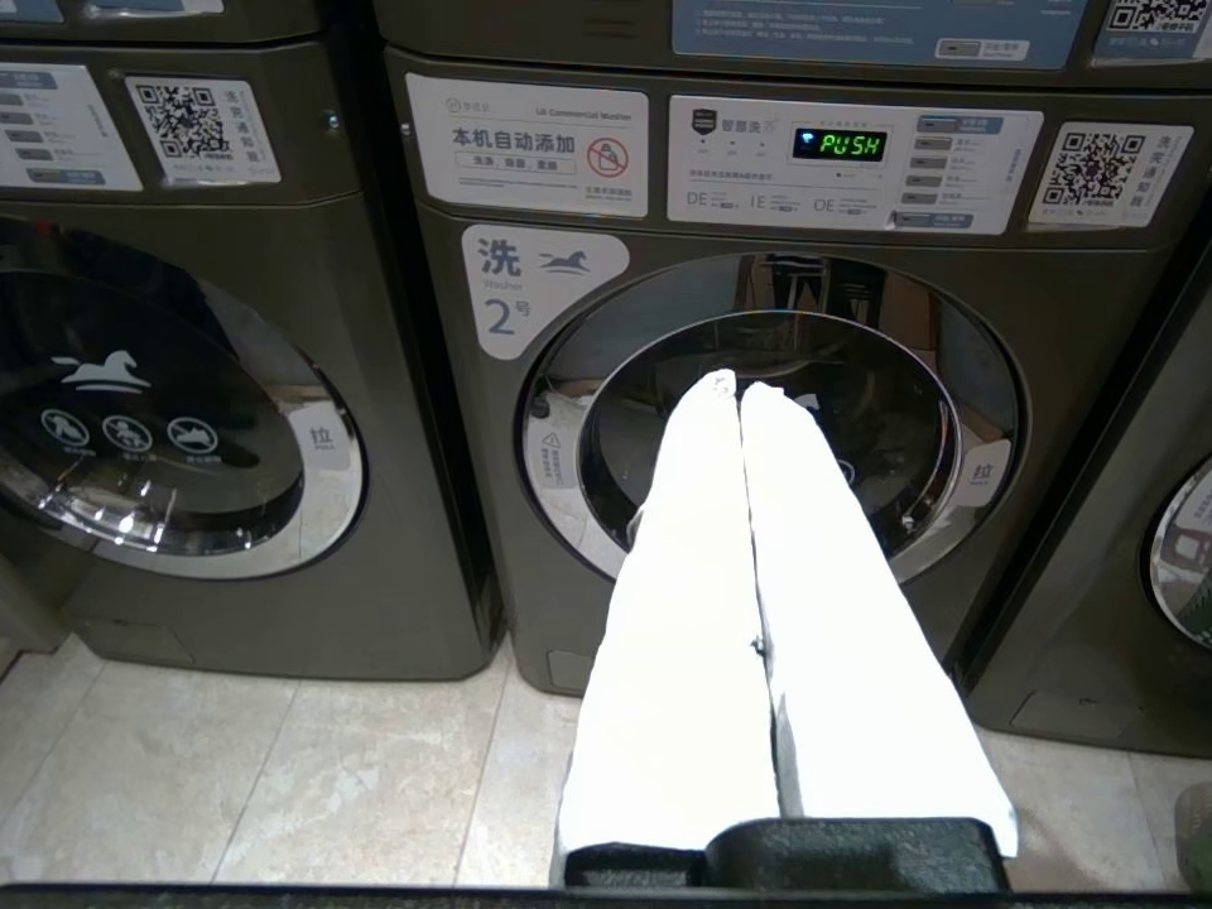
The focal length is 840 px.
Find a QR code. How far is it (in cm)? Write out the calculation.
Location: (182, 105)
Opposite edges: (181, 156), (185, 86)
Span in pixels = √((185 − 181)² + (156 − 86)²) = 70 px
Physical span ≈ 5.7 cm
Distance from the camera = focal length × physical span / span in pixels = 840 × 5.7 / 70 = 68.4 cm
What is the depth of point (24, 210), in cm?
72.3
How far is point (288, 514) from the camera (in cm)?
102.1
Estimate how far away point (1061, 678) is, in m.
1.16
